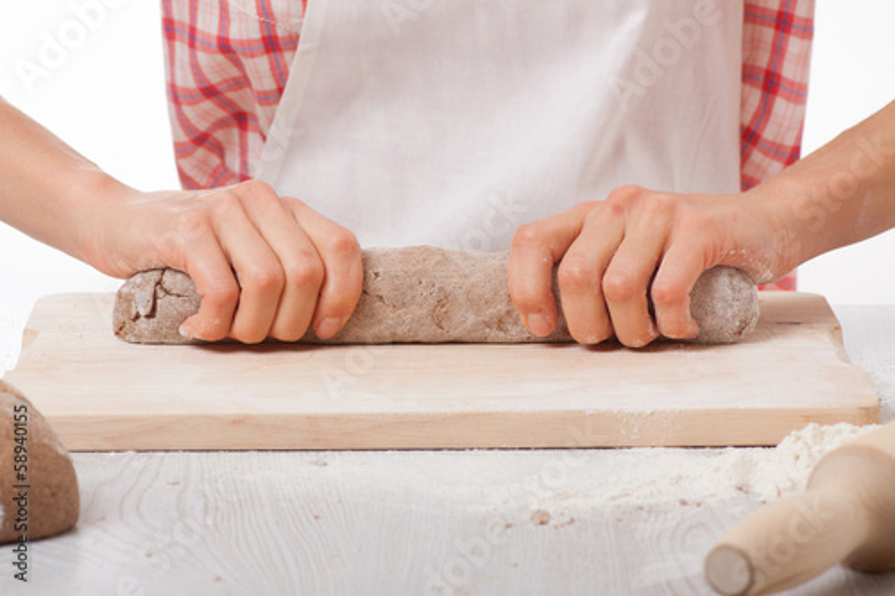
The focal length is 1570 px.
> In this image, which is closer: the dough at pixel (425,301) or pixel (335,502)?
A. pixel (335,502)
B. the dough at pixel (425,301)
A
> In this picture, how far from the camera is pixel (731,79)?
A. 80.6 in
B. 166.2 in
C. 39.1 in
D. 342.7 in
C
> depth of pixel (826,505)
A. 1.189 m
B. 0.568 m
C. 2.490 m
B
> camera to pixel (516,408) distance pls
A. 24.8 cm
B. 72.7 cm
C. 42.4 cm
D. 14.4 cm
B
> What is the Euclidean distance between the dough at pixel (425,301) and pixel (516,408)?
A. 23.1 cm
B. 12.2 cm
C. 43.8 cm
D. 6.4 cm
B
